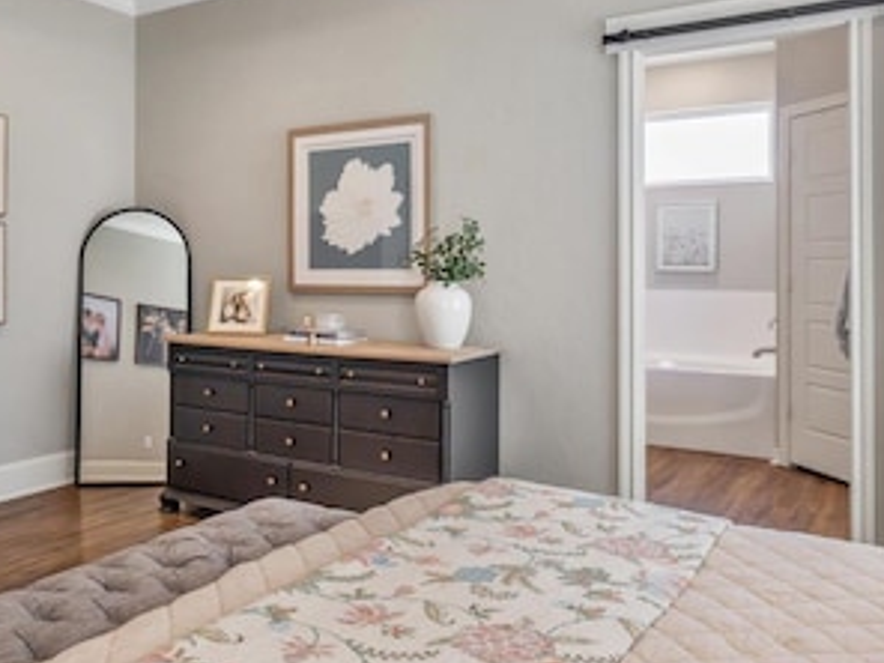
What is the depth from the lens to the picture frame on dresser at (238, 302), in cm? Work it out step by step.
Edge pixels: (209, 306), (268, 306)
True size across the view ≈ 31.9 cm
Apparent size = 268 - 209 = 59 px
Focal length ≈ 820 px
Distance = focal length * true size / apparent size = 820 * 31.9 / 59 = 443.4 cm
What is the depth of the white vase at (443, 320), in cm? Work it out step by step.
Edge pixels: (443, 282), (443, 350)
True size across the view ≈ 30.2 cm
Apparent size = 350 - 282 = 68 px
Distance = focal length * true size / apparent size = 820 * 30.2 / 68 = 364.2 cm
